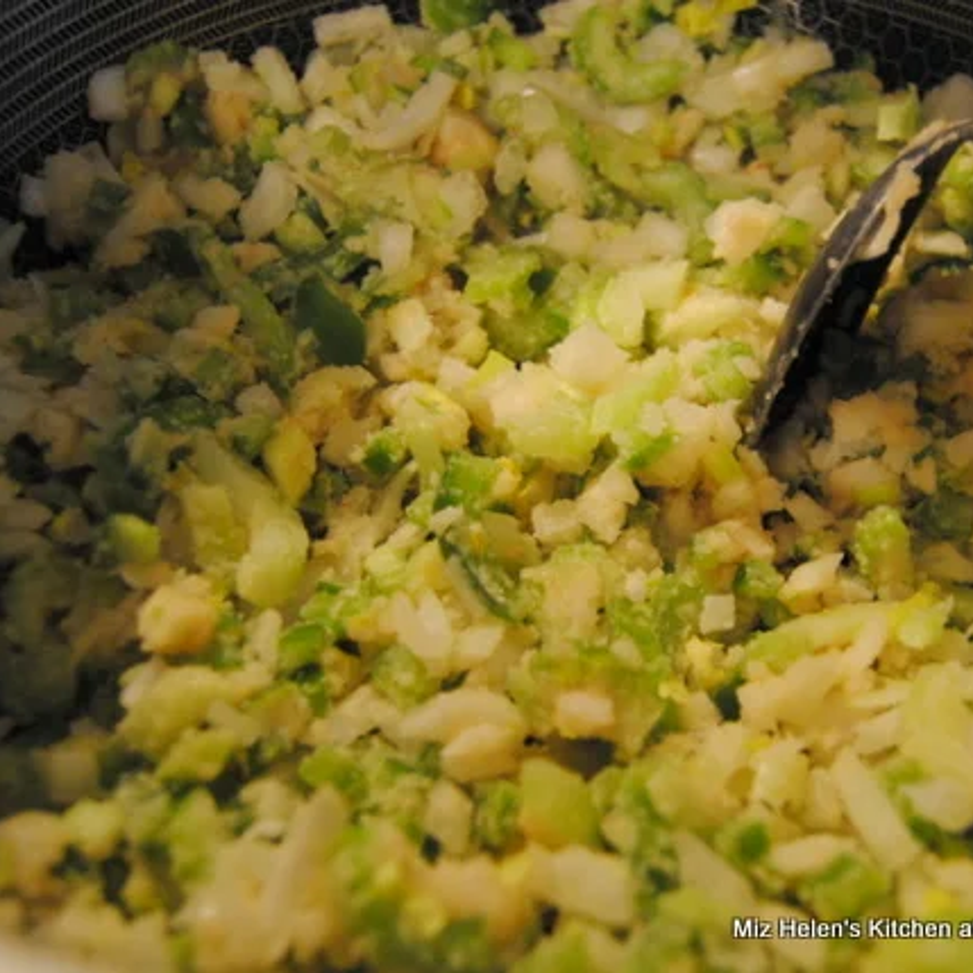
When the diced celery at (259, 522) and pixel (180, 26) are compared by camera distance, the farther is pixel (180, 26).
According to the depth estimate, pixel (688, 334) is 265 millimetres from the camera.
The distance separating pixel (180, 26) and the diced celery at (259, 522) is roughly 92 millimetres.
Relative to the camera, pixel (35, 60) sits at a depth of 270 millimetres.
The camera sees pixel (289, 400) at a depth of 255 millimetres.
